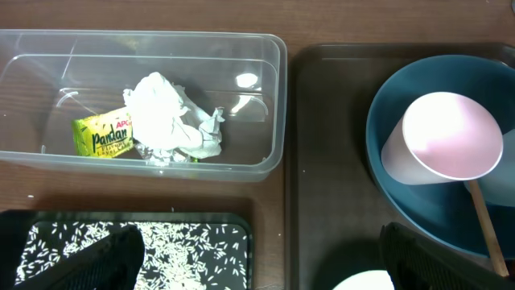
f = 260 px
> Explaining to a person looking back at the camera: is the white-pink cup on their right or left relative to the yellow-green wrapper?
Left.
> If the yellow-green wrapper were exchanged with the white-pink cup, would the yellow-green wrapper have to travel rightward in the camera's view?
Yes.
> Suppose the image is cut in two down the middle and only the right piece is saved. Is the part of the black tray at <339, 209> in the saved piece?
Yes.
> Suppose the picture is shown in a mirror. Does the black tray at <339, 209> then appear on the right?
No.
